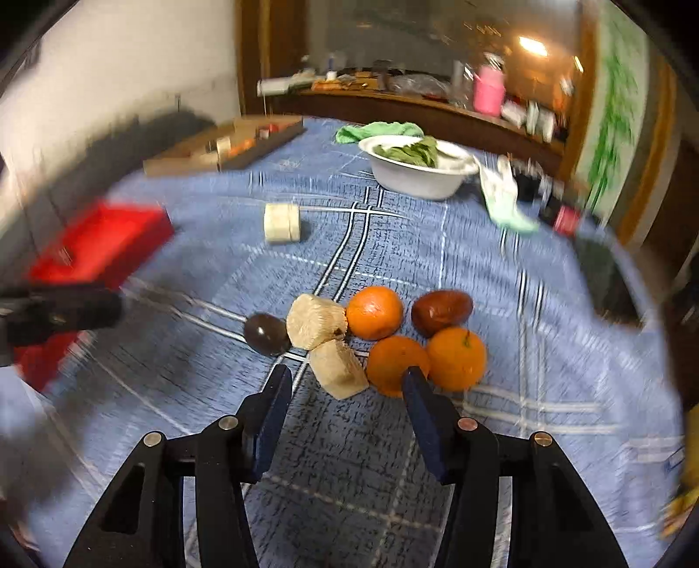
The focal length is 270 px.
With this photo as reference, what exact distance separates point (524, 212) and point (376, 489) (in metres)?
0.385

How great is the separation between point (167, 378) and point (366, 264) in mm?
174

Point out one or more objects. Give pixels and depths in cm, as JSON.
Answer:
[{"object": "dark round fruit", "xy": [265, 334], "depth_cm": 14.8}, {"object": "brown date", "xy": [441, 309], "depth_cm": 15.4}, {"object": "orange", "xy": [396, 365], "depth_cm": 12.9}]

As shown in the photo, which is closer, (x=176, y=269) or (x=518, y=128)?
(x=176, y=269)

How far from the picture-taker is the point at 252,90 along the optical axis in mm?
1055

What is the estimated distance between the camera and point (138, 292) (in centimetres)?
19.3

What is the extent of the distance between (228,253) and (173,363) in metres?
0.114

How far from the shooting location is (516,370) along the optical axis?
0.490 ft

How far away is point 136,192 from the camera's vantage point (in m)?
0.344

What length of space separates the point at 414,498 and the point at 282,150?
1.723 feet

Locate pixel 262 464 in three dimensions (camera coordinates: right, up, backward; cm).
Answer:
(-2.4, -4.6, -6.3)

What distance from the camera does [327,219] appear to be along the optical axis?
254mm

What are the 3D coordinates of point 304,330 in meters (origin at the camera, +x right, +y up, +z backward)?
(-0.022, -0.016, -0.144)

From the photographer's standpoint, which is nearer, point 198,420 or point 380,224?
point 198,420

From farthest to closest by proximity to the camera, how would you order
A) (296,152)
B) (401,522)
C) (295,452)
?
(296,152) → (295,452) → (401,522)

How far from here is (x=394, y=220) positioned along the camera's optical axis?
0.228m

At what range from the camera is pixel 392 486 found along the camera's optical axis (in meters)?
0.108

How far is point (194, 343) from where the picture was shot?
162 mm
